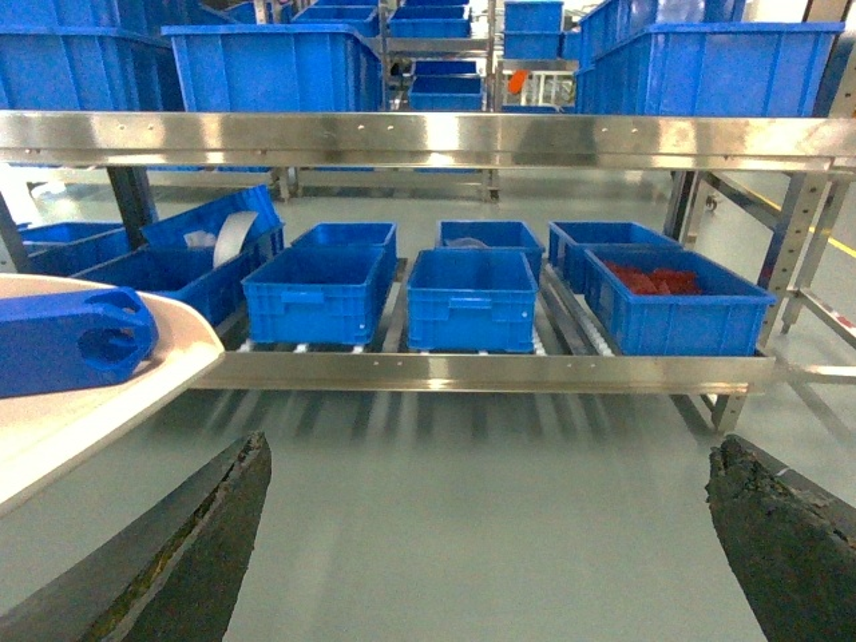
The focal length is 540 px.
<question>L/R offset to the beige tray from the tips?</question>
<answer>199 mm to the left</answer>
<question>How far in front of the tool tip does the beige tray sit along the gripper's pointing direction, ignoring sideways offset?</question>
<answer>118 mm</answer>
